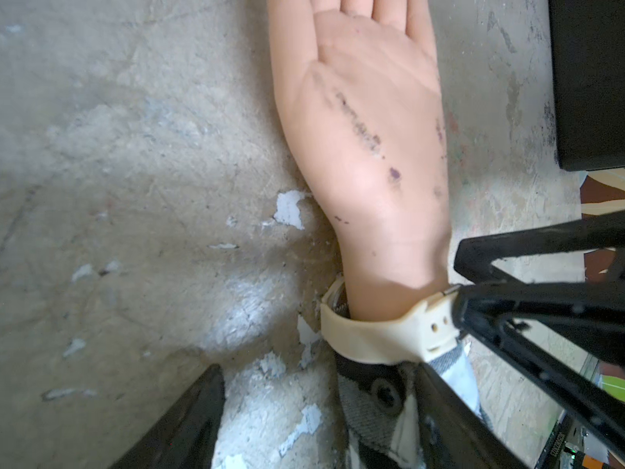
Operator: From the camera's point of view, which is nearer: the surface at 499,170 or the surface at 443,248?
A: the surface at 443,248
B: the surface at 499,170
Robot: A
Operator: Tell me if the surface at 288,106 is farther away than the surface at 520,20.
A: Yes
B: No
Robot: B
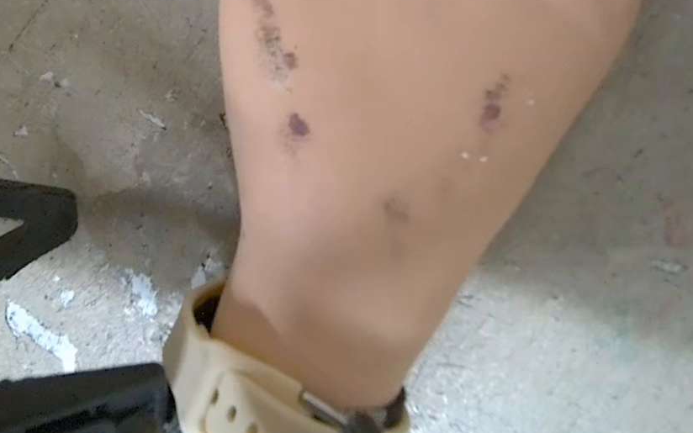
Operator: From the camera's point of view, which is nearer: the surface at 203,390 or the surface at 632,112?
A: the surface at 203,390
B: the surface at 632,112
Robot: A
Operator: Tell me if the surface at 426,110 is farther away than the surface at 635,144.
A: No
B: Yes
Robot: A
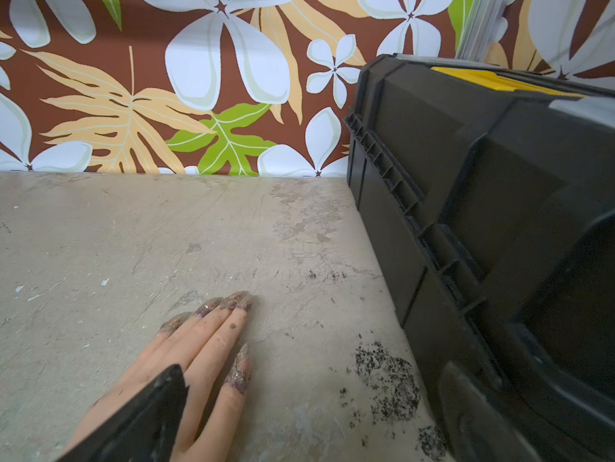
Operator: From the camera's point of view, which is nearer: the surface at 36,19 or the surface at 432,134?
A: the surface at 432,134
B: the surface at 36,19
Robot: A
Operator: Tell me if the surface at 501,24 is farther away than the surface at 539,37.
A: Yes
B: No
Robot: A
